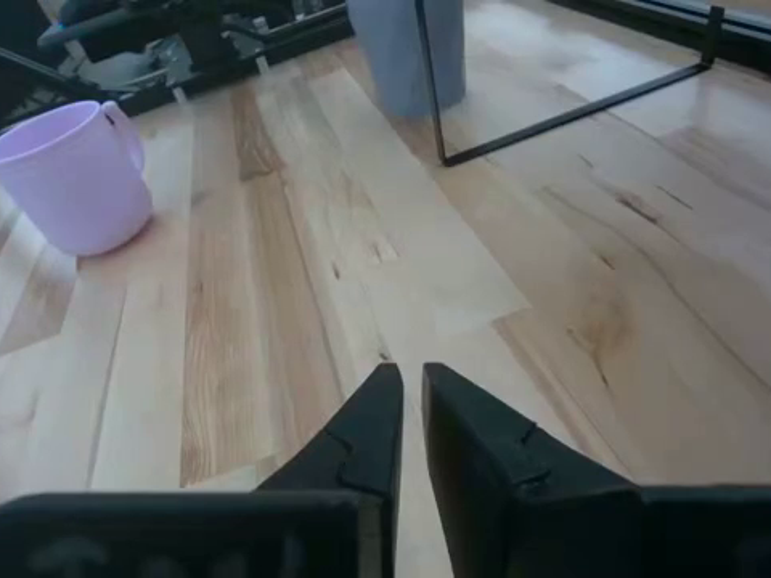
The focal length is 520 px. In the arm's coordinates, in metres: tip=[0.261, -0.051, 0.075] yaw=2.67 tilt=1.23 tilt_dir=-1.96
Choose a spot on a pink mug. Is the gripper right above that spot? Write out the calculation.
Pink mug: pixel (63, 161)
Spot straight below the gripper: (457, 565)
Gap right in the picture ≈ -0.220 m
Gap up in the picture ≈ 0.244 m
Picture right, in the arm's axes = (cos(yaw), sin(yaw)) = (cos(2.67), sin(2.67)) = (-0.891, 0.454)
Picture up, in the arm's axes = (-sin(yaw), cos(yaw)) = (-0.454, -0.891)
Move = gap right × picture right + gap up × picture up = -0.220 × (-0.891, 0.454) + 0.244 × (-0.454, -0.891) = (0.085, -0.317) m
Goal = tip + move = (0.261, -0.051) + (0.085, -0.317) = (0.346, -0.368) m
Length of the move = √(0.085² + (-0.317)²) = 0.328 m
Lined up (within 0.02 m)? 0.328 ≥ 0.02, so no
